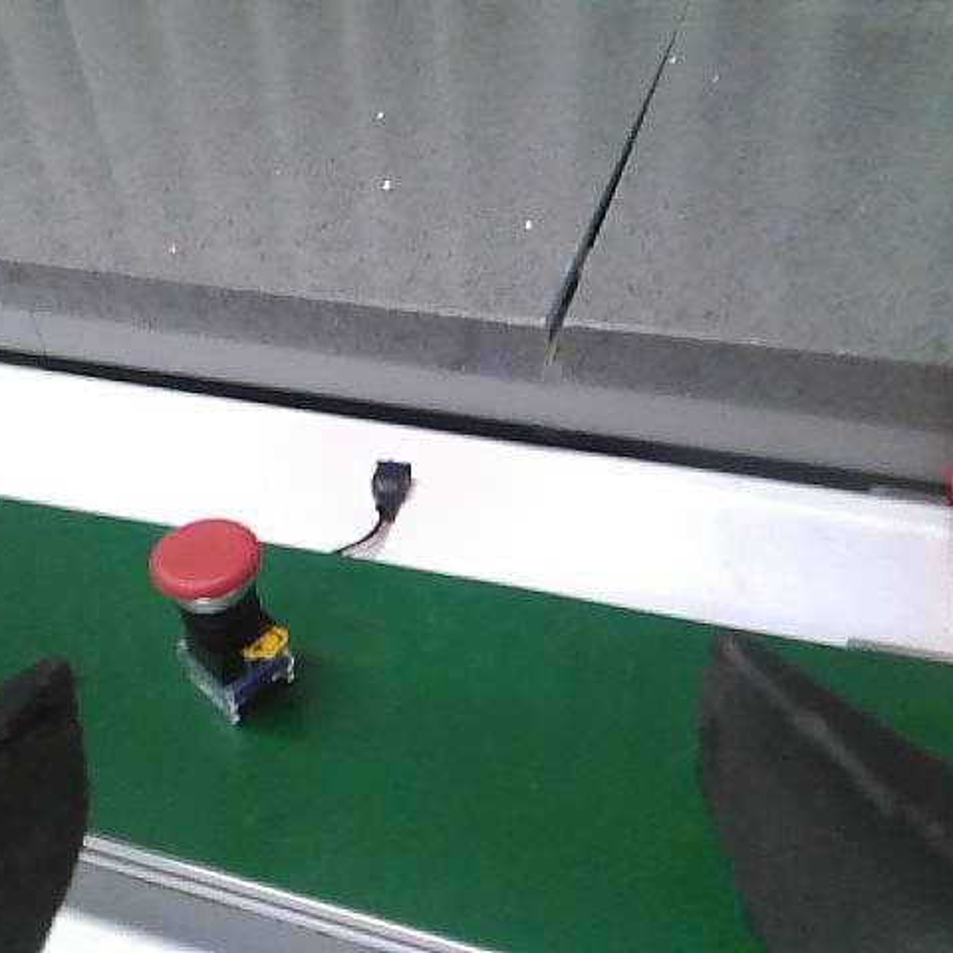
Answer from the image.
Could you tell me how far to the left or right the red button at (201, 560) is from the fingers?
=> Left 2.5 inches
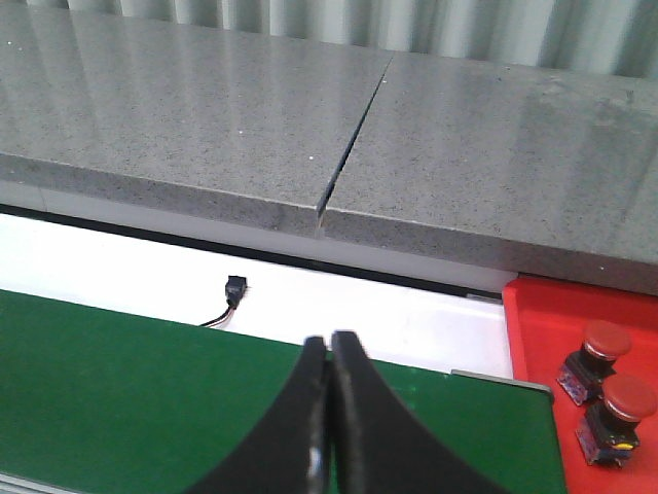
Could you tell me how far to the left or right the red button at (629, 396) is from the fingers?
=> Right 8.7 inches
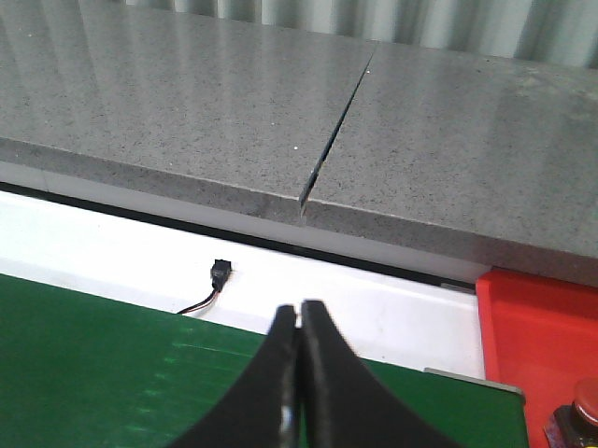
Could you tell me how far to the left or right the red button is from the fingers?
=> Right 8.9 inches
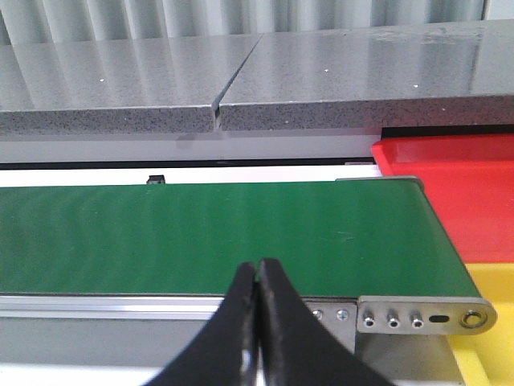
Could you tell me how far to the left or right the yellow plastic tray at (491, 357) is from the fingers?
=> Right 6.5 inches
